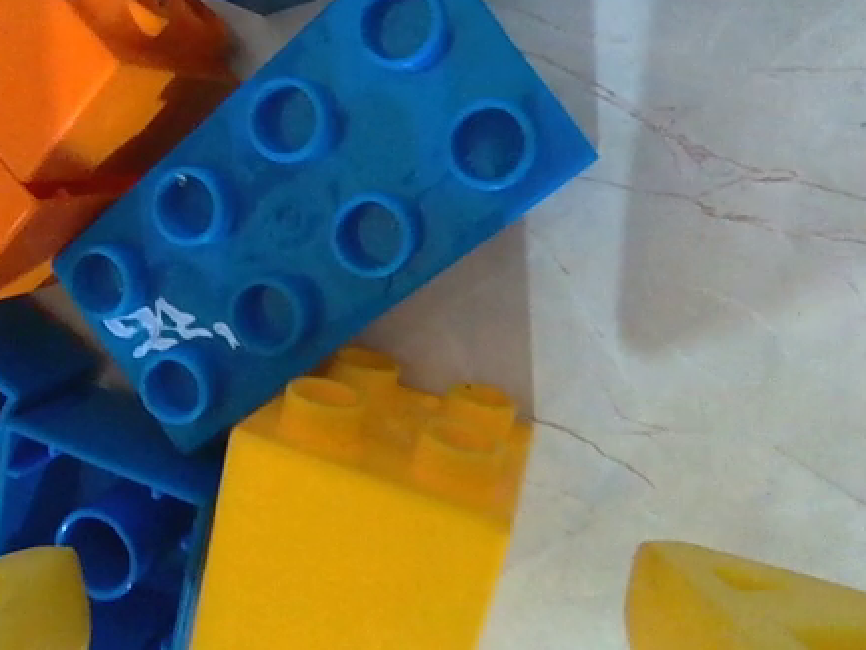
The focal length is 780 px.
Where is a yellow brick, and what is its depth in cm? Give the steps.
Location: (352, 589)
Opposite edges: (210, 524), (492, 601)
Apparent size = sqrt((492 - 210)^2 + (601 - 524)^2) = 292 px
Real size ≈ 3.2 cm
Depth = focal length * real size / apparent size = 780 * 3.2 / 292 = 8.5 cm
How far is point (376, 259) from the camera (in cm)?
8.9
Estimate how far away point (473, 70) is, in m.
0.082
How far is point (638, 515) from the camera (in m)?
0.105
